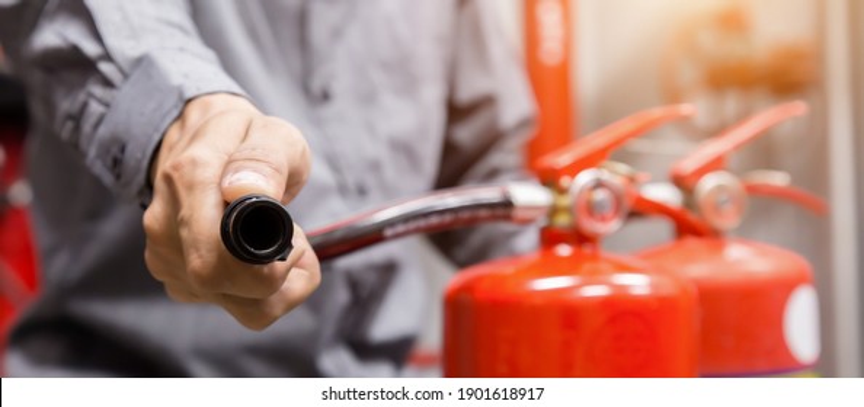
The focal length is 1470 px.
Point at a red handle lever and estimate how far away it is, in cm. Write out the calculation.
Position in the image: (605, 141)
Endpoints: (537, 173), (690, 105)
Size in pixels = √((690 − 537)² + (173 − 105)²) = 167 px
True size ≈ 10.6 cm
Distance = focal length × true size ÷ size in pixels = 1470 × 10.6 ÷ 167 = 93.3 cm
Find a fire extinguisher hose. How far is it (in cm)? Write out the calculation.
Position in the image: (376, 226)
Endpoints: (224, 237), (550, 199)
Size in pixels = √((550 − 224)² + (237 − 199)²) = 328 px
True size ≈ 19.2 cm
Distance = focal length × true size ÷ size in pixels = 1470 × 19.2 ÷ 328 = 86.0 cm
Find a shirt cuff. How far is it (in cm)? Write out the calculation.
Position in the image: (150, 117)
Endpoints: (102, 179), (195, 57)
Size in pixels = √((195 − 102)² + (179 − 57)²) = 153 px
True size ≈ 8.5 cm
Distance = focal length × true size ÷ size in pixels = 1470 × 8.5 ÷ 153 = 81.7 cm
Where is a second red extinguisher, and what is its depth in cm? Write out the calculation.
Position in the image: (741, 268)
Endpoints: (714, 137), (764, 372)
Size in pixels = √((764 − 714)² + (372 − 137)²) = 240 px
True size ≈ 16.1 cm
Distance = focal length × true size ÷ size in pixels = 1470 × 16.1 ÷ 240 = 98.6 cm
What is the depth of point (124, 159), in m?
0.82
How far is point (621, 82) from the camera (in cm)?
114.2
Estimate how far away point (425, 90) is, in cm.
103.3
